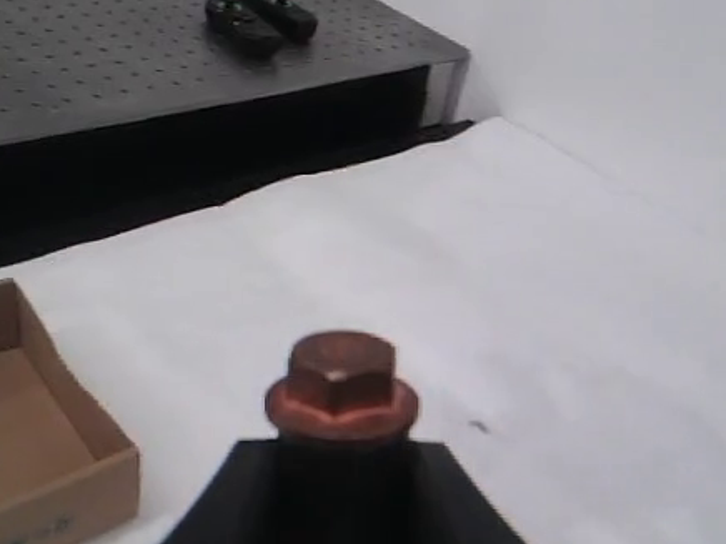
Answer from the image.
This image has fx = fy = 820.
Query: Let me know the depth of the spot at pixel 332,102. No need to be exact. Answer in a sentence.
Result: In this image, the depth of the spot at pixel 332,102 is roughly 71cm.
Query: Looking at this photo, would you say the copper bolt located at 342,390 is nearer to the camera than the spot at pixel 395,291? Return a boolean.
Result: true
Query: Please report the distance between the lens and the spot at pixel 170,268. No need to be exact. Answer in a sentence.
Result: The spot at pixel 170,268 has a depth from the camera of 55cm.
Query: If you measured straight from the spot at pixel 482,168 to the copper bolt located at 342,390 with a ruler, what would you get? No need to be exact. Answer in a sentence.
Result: The spot at pixel 482,168 and the copper bolt located at 342,390 are 65cm apart.
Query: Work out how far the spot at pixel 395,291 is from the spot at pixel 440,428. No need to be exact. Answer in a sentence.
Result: The spot at pixel 395,291 and the spot at pixel 440,428 sit about 12cm from each other.
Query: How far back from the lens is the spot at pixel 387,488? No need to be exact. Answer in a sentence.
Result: From the look of it, the spot at pixel 387,488 is 10cm from the camera.
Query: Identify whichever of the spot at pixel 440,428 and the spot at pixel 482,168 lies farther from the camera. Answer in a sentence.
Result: Of the spot at pixel 440,428 and the spot at pixel 482,168, the more remote from the camera is the spot at pixel 482,168.
